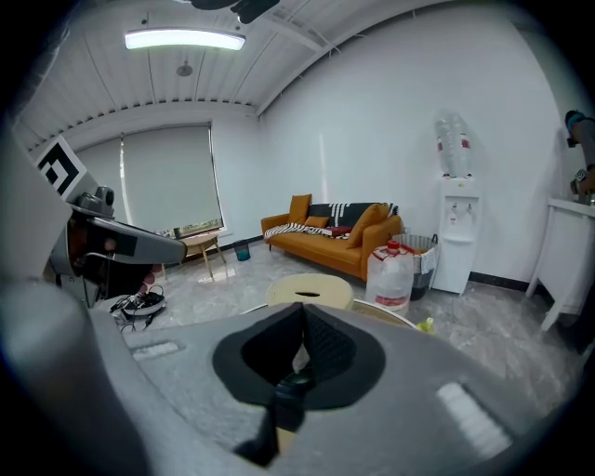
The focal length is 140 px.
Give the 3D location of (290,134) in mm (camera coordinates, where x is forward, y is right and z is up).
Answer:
(2087, -162, 1692)

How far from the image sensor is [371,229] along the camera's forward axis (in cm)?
87.3

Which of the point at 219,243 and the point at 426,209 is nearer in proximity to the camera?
the point at 426,209

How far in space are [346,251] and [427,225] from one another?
33.61 inches

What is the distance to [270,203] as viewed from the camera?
309.4cm

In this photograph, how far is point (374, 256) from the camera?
2.308 feet

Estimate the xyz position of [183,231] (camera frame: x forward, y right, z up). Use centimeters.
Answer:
(226.4, -224.2, 4.8)

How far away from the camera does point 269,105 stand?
7.441 feet

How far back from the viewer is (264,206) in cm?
303.1

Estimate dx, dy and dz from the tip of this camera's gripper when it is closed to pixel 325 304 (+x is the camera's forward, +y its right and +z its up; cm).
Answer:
(19.5, 6.6, -10.8)

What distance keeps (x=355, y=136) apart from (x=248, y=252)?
6.910ft

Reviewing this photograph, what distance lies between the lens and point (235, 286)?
1.356m

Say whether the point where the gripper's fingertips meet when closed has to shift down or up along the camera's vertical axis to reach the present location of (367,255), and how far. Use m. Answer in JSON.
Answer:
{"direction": "down", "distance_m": 0.086}

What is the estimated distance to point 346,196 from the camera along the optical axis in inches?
65.38

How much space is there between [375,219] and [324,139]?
1.380 m

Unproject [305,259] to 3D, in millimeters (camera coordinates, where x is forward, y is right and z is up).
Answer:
(1815, 69, -331)

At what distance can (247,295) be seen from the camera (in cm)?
121.0

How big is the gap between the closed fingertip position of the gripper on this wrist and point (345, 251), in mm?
996

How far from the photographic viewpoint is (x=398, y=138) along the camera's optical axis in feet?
3.347

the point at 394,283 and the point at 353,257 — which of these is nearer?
the point at 394,283

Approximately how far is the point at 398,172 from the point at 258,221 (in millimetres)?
2655

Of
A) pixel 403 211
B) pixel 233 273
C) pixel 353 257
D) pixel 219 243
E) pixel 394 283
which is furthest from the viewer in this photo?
pixel 219 243

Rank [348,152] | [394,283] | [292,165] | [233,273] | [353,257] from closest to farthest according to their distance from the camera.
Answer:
[394,283] < [353,257] < [348,152] < [233,273] < [292,165]

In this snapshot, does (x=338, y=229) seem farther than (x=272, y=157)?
No

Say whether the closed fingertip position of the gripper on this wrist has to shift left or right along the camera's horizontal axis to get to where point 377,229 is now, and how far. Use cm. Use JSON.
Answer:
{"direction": "right", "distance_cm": 52.5}

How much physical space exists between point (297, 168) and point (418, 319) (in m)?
2.383

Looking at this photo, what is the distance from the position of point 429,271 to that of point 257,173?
10.362 ft
